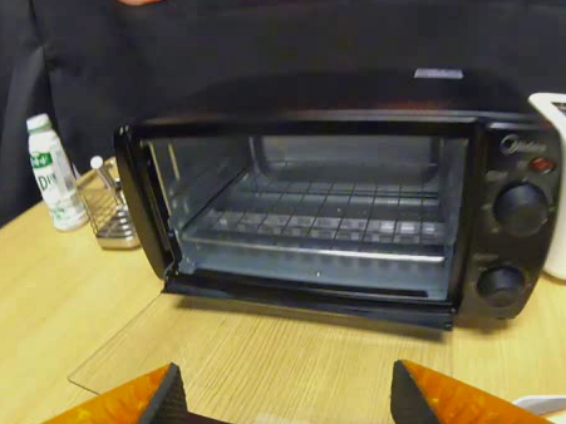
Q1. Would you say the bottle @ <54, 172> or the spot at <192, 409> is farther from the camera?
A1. The bottle @ <54, 172>.

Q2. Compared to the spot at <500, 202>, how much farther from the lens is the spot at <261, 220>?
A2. 18.2 centimetres.

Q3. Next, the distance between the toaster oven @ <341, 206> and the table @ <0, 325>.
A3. 39.8 centimetres.

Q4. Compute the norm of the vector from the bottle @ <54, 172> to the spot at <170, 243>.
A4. 26.1 centimetres.

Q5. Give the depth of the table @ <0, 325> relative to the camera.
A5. 34.6 centimetres.

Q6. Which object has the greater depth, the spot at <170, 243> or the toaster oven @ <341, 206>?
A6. The toaster oven @ <341, 206>.

